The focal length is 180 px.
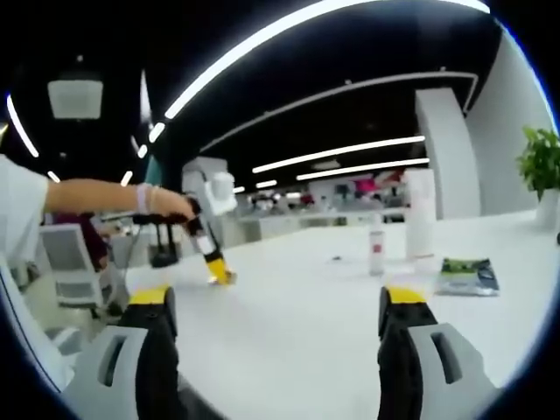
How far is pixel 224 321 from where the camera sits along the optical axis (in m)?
0.205

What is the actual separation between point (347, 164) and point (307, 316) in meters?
5.195

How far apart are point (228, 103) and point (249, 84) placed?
0.674 metres

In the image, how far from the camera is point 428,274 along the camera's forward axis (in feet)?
0.793

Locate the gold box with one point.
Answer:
(230,277)

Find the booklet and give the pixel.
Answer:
[465, 276]

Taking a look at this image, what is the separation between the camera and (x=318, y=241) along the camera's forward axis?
76.6 centimetres

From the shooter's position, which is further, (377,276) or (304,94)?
(304,94)

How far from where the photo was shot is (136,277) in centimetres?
34.1

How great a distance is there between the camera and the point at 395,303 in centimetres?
7.8

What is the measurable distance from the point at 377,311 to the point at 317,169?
5.164 metres

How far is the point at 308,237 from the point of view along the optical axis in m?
0.871

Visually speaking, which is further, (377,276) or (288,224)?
(288,224)

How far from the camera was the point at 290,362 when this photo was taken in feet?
0.415

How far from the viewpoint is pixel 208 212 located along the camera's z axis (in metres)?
0.307

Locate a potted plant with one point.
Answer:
[537,162]

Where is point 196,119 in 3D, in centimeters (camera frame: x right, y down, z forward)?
(-175.7, -193.2, 337.5)

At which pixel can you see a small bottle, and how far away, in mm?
(376, 252), 303 mm

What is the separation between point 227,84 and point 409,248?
3192 mm

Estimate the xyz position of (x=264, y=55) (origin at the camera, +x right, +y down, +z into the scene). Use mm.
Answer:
(-186, -2083, 1872)

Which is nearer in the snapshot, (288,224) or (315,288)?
(315,288)
